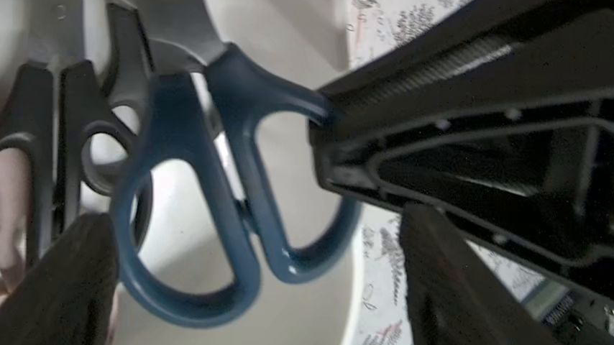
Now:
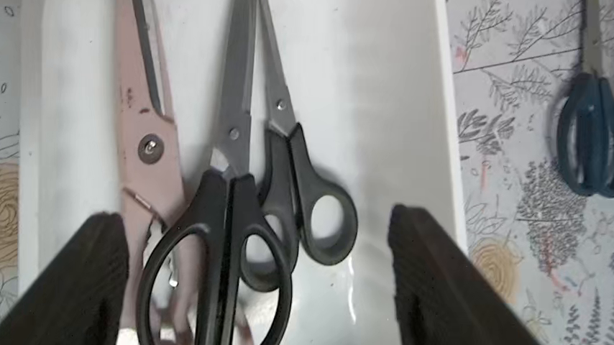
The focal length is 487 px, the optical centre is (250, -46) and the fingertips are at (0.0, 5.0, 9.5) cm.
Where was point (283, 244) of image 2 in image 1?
[139, 138]
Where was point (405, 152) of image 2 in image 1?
[282, 12]
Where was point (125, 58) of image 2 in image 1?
out of view
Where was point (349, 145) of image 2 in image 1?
[220, 13]
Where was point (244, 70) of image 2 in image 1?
out of view
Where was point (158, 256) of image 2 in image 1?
out of view
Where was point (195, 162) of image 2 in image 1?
[6, 56]
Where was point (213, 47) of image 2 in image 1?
out of view
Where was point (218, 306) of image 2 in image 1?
[54, 228]
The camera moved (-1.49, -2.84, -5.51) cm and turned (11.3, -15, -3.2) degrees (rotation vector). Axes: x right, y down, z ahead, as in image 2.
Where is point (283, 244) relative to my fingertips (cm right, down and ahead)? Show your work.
Same point in image 1: (139, 138)
Lens distortion: small
Corrected for the turn = (139, 138) rotated by (-11.3, 15, 3.2) degrees = (251, 247)
Shift in x = 251 − 283 = -32 px
Pixels from centre = 251 − 250 = 1 px
Depth = (focal length × move right − pixels from centre × move ahead) / shift = (487 × (-1.49) − 1 × (-5.51)) / (-32) = (-725.63 − (-5.51)) / (-32) = -720.12 / (-32) = 22.5 cm
Right of the camera ≈ 1.5 cm
Down from the camera ≈ 12.6 cm
From the fingertips = (right, down, depth) − fingertips = (1.5, 12.6, 22.5) − (0.0, 5.0, 9.5) = (1.5, 7.6, 13.0) cm
Between the fingers? no
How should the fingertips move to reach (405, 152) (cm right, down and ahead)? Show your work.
Same point in image 1: (282, 12)
Lens distortion: small, but non-square pixels can throw off triangulation
Depth ≈ 22.8 cm
Right of the camera ≈ 7.2 cm
Down from the camera ≈ 8.7 cm
From the fingertips = (right, down, depth) − fingertips = (7.2, 8.7, 22.8) − (0.0, 5.0, 9.5) = (7.2, 3.7, 13.3) cm
Between the fingers? no
